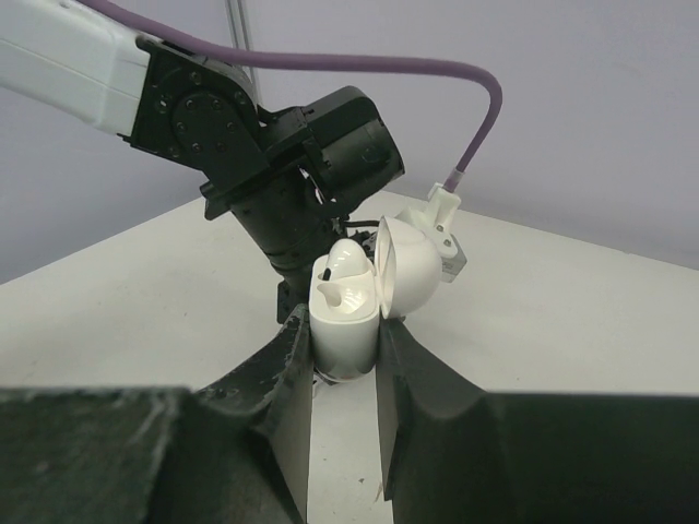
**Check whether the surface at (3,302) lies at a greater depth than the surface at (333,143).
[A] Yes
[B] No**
[A]

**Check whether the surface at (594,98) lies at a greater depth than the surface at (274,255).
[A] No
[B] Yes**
[B]

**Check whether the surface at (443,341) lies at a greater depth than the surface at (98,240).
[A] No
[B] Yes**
[A]

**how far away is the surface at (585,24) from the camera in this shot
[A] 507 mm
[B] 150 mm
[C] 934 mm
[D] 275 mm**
[A]

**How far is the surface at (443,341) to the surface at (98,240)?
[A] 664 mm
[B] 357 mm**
[A]

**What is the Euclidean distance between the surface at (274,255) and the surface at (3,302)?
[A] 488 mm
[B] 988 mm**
[A]

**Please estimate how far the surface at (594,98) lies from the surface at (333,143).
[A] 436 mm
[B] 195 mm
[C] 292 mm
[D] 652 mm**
[A]

